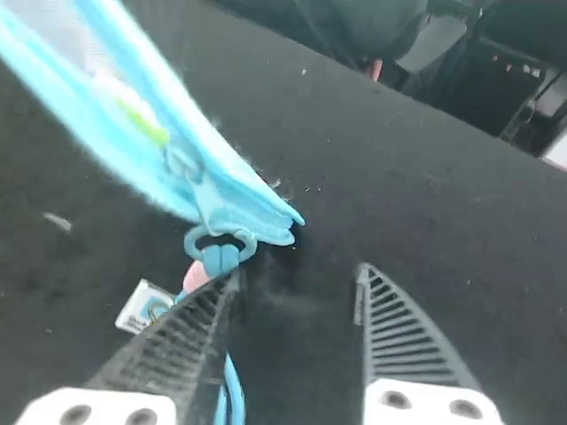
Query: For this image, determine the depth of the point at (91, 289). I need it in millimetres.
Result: 237mm
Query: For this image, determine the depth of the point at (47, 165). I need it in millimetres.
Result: 285mm
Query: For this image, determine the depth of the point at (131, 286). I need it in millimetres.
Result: 242mm
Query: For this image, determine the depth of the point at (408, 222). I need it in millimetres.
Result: 305mm
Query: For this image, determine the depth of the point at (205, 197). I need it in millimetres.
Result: 113mm
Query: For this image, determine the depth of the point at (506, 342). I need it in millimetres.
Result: 257mm
